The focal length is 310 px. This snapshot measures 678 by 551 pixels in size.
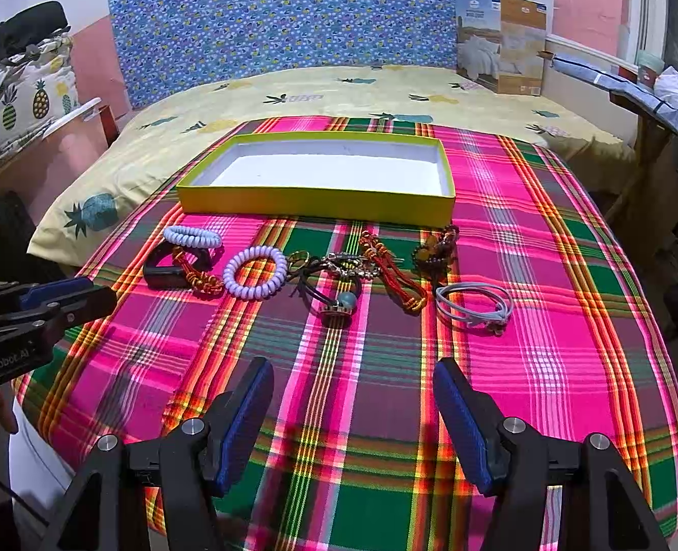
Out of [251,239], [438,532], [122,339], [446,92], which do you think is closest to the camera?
[438,532]

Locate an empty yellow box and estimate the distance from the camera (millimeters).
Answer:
[314, 206], 276 millimeters

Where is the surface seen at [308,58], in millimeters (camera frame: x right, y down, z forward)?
(-157, -1042, 1239)

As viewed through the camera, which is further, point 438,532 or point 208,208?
point 208,208

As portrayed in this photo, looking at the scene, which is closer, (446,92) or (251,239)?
(251,239)

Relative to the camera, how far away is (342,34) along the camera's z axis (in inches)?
46.17

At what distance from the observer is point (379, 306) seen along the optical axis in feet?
0.695

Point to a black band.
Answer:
(164, 277)

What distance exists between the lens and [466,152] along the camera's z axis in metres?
0.397

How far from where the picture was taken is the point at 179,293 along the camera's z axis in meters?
0.228

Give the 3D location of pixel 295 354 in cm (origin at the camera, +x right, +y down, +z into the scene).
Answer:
(-2.7, 4.8, 18.7)

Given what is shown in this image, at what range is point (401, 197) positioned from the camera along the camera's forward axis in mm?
254

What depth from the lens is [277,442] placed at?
14.6 cm

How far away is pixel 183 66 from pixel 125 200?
3.399 ft

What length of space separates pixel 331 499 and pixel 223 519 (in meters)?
0.057

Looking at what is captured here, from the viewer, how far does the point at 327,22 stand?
111.9 cm

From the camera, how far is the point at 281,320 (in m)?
0.206

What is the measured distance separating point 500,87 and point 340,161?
126.7 cm

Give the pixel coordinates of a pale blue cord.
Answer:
(474, 306)

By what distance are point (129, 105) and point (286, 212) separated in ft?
5.094
